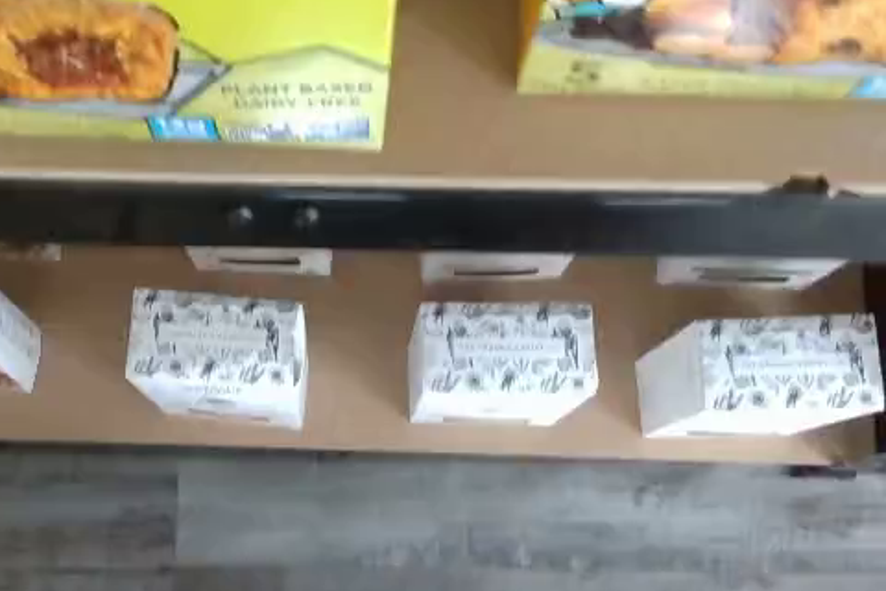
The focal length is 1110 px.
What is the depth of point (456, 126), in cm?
31.7
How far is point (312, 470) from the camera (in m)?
1.012
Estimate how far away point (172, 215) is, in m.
0.346
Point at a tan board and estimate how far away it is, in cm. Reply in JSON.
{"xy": [83, 401], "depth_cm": 96.4}
